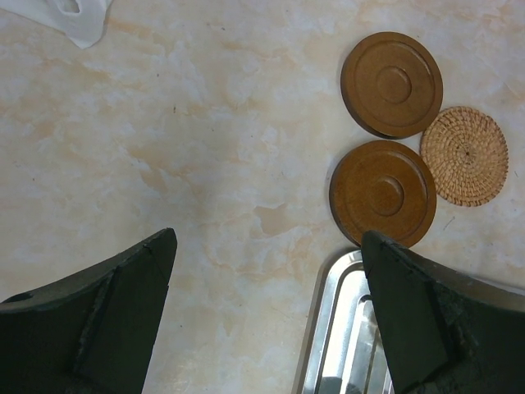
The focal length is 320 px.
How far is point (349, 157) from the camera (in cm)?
30.5
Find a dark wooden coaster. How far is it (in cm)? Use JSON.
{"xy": [381, 185], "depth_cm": 31.2}
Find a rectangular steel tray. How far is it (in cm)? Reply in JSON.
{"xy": [341, 361], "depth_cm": 29.4}
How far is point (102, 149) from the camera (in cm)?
27.2
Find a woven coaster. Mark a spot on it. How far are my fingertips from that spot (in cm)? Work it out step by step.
Where the fingertips would meet: pixel (268, 238), depth ≈ 14.9 cm
Woven coaster: pixel (463, 145), depth ≈ 33.7 cm
Ahead = object depth - fingertip depth = 33.7 - 14.9 = 18.8 cm
Right of the fingertips ≈ 20.8 cm
Down from the fingertips ≈ -7.4 cm
Distance = sqrt(ahead^2 + right^2 + down^2) = sqrt(18.8^2 + 20.8^2 + (-7.4)^2) = 29.0 cm
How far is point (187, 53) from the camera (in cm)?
29.3
